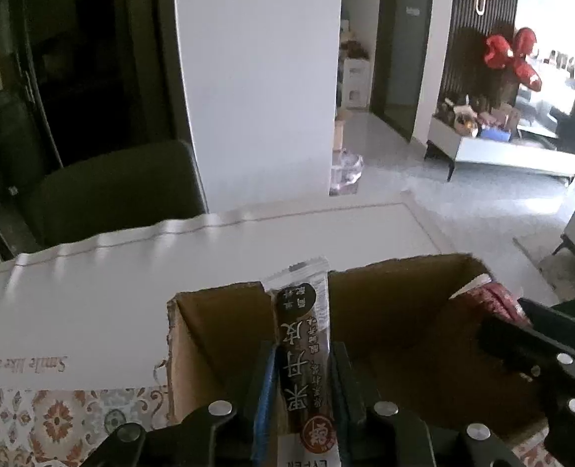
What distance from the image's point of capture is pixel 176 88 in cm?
100.4

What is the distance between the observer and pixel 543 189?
2129mm

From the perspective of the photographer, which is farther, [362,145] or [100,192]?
[362,145]

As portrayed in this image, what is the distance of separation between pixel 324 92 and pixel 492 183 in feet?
5.93

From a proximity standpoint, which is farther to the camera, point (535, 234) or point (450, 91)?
point (450, 91)

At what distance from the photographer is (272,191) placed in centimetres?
139.9

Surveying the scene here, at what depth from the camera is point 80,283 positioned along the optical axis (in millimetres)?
396

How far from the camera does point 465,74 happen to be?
1.83 metres

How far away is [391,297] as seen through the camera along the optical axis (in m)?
0.22

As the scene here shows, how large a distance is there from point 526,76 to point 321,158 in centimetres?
179.8

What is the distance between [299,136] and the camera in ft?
4.09

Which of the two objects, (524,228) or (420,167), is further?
(420,167)

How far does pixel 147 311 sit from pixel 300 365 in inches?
12.45

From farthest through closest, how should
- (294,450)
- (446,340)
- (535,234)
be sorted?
1. (535,234)
2. (446,340)
3. (294,450)

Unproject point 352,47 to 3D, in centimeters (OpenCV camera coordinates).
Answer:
(68.7, -212.6, 294.8)

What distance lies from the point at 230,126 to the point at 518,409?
3.989 feet

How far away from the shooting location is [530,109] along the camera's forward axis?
77.26 inches

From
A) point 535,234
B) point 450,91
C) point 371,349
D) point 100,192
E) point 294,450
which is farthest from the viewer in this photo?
point 450,91

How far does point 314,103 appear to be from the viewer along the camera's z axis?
116.4 centimetres

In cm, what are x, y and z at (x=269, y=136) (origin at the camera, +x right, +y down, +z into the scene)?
(-7.8, -40.0, 122.0)

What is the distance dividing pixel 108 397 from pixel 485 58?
104.92 inches

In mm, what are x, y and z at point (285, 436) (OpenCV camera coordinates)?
(-1, 74, 94)

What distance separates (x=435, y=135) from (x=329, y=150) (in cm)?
124.7
